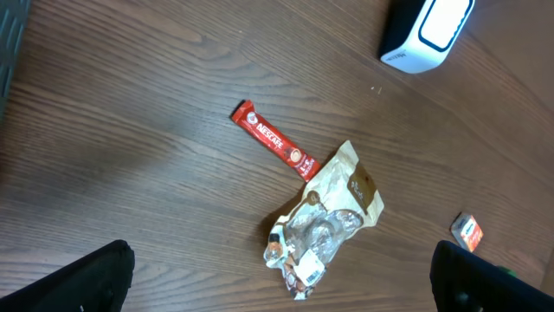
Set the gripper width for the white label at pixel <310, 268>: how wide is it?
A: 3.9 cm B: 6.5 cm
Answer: A
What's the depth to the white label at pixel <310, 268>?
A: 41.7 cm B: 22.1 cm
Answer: A
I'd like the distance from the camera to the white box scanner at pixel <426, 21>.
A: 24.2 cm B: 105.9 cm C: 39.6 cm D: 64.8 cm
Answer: C
